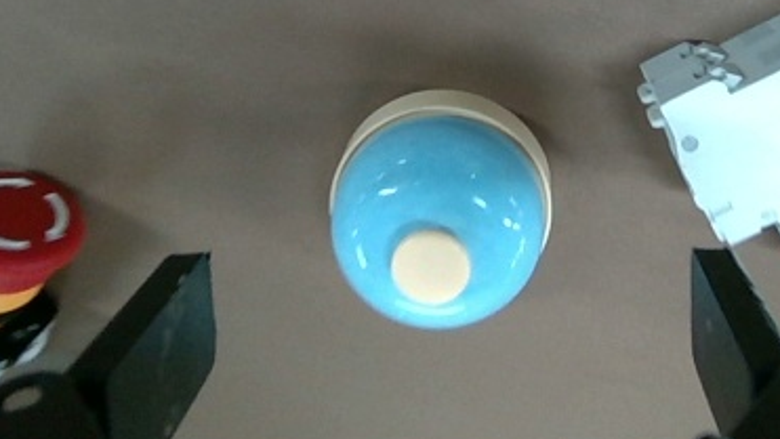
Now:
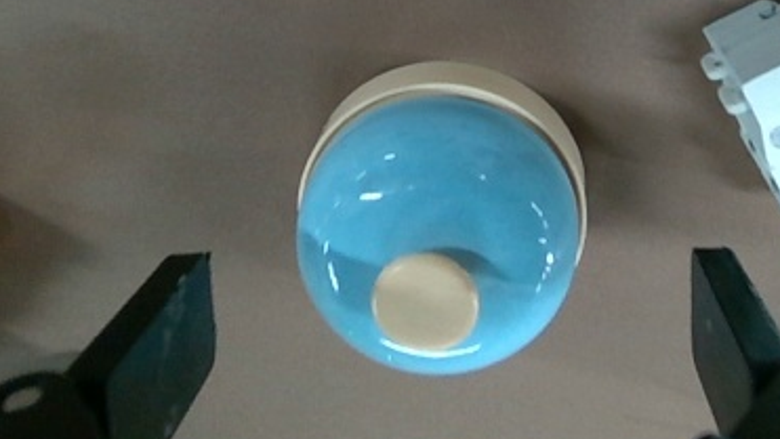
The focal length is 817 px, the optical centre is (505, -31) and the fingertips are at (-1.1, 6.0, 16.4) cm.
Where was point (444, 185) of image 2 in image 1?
[444, 183]
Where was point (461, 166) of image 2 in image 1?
[457, 168]
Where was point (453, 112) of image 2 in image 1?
[450, 127]
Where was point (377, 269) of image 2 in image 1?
[394, 249]
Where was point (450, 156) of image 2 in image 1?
[449, 160]
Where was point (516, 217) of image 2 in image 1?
[498, 207]
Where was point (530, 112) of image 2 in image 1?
[509, 127]
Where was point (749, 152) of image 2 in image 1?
[672, 156]
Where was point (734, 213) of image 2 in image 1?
[660, 200]
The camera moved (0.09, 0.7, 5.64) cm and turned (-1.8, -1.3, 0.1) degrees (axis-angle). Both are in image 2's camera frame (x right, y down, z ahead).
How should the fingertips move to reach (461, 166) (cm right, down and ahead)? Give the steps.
Same point in image 1: (457, 168)
Lens distortion: small
With the camera's turn undone = (457, 168) rotated by (1.8, 1.3, -0.1) degrees = (476, 141)
Parallax in y = 141 - 166 = -25 px
Pixels from centre = 141 - (-31) = 172 px
Depth = (focal length * move down - pixels from centre * move ahead) / parallax = (817 * 0.7 - 172 * 5.64) / (-25) = (571.9 - 970.08) / (-25) = -398.18 / (-25) = 15.9 cm
Right of the camera = (x - centre x) * depth / focal length = (461 - 505) * 15.9 / 817 = -0.9 cm
Down from the camera = (y - centre y) * depth / focal length = (166 - (-31)) * 15.9 / 817 = 3.8 cm
From the fingertips = (right, down, depth) - fingertips = (-0.9, 3.8, 15.9) - (-1.1, 6.0, 16.4) = (0.2, -2.2, -0.5) cm
Between the fingers? no
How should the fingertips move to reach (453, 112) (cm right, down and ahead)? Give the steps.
Same point in image 1: (450, 127)
Lens distortion: small
With the camera's turn undone = (450, 127) rotated by (1.8, 1.3, -0.1) degrees = (469, 100)
Parallax in x = 469 - 453 = 16 px
Pixels from centre = 469 - 505 = -36 px
Depth = (focal length * move right - pixels from centre * move ahead) / parallax = (817 * 0.09 - (-36) * 5.64) / 16 = (73.53 - (-203.04)) / 16 = 276.57 / 16 = 17.3 cm
Right of the camera = (x - centre x) * depth / focal length = (453 - 505) * 17.3 / 817 = -1.1 cm
Down from the camera = (y - centre y) * depth / focal length = (112 - (-31)) * 17.3 / 817 = 3.0 cm
From the fingertips = (right, down, depth) - fingertips = (-1.1, 3.0, 17.3) - (-1.1, 6.0, 16.4) = (0.0, -3.0, 0.9) cm
Between the fingers? no
